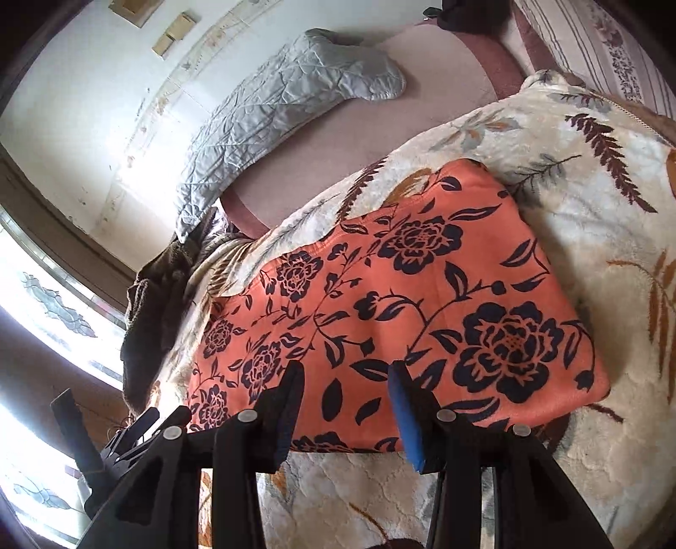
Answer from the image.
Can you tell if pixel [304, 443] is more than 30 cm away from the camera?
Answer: no
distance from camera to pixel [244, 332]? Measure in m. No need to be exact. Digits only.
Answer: 0.34
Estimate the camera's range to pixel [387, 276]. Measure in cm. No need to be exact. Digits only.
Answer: 21
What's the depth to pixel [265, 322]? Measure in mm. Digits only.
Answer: 318
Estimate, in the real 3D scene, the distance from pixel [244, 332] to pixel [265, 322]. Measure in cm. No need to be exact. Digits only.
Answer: 4
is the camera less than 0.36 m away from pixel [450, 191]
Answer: yes
